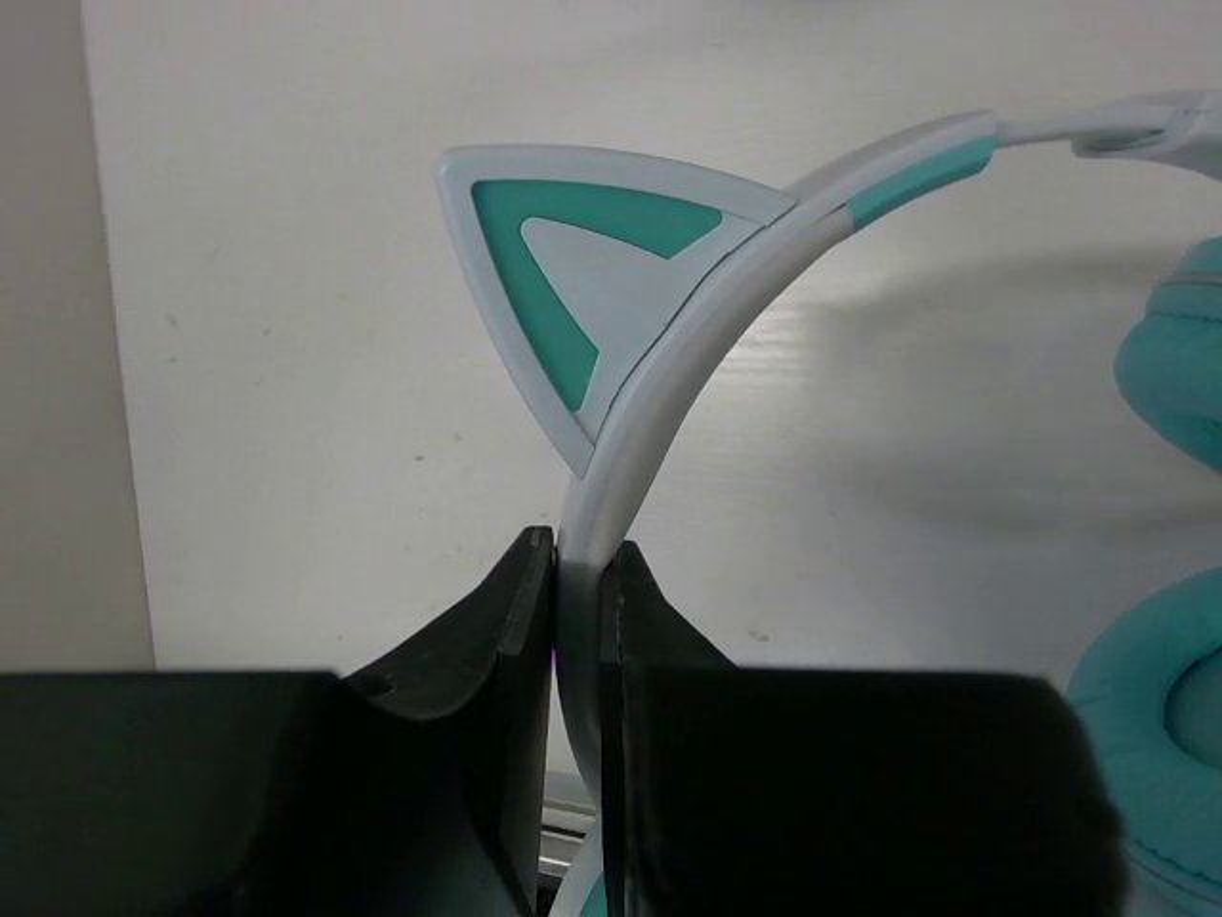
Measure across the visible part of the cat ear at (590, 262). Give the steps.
True size ~ 3.9 cm
Opposite edges: (451, 153), (669, 324)
Size in the image = sqrt((669 - 451)**2 + (324 - 153)**2) = 277 px
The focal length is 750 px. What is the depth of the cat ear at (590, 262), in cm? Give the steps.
Distance from the camera = focal length * true size / size in the image = 750 * 3.9 / 277 = 10.6 cm
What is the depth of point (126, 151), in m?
0.432
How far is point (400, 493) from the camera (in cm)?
39.4
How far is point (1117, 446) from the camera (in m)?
0.276
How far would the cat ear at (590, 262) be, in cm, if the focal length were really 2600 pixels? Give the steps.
Distance from the camera = focal length * true size / size in the image = 2600 * 3.9 / 277 = 36.6 cm
